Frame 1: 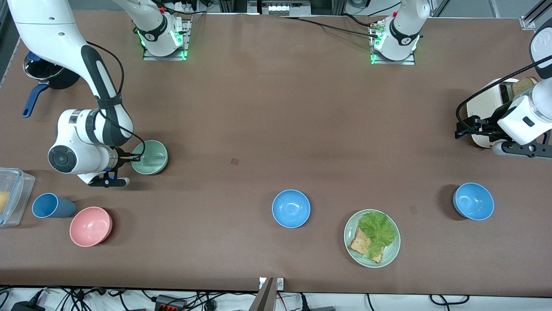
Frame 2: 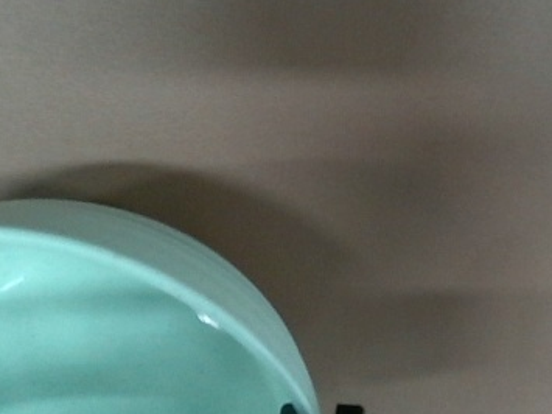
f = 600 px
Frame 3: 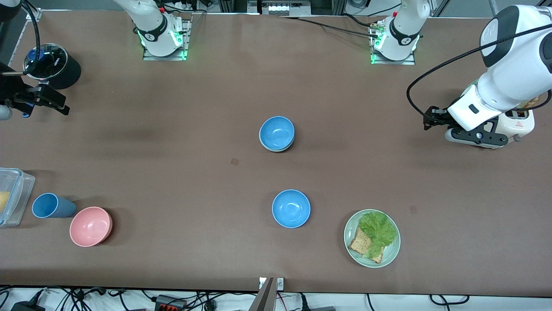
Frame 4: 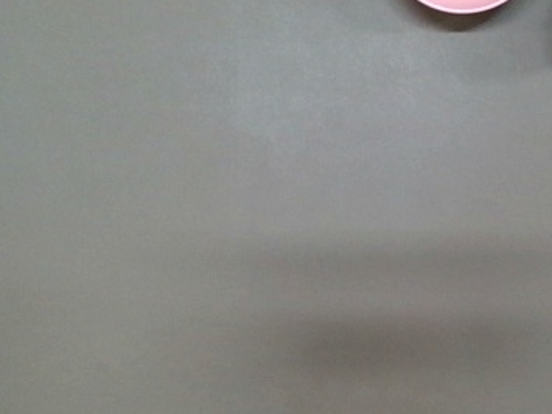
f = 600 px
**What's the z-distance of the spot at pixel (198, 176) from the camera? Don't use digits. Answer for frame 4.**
Five hundred seventy-five millimetres.

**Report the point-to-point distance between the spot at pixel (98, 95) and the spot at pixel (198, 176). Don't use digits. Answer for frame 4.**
One hundred sixteen millimetres.

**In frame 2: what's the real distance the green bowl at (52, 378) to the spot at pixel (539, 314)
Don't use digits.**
One hundred forty-seven millimetres.

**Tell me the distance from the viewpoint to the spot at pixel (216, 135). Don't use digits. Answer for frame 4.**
Five hundred sixty-eight millimetres.

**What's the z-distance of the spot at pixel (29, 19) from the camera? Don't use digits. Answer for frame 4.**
Five hundred eighty-four millimetres.

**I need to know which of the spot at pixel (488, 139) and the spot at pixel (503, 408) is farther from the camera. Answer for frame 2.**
The spot at pixel (503, 408).

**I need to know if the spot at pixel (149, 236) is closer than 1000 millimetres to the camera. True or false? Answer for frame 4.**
True.

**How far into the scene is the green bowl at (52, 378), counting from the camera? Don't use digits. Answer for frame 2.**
One hundred eighty-seven millimetres.

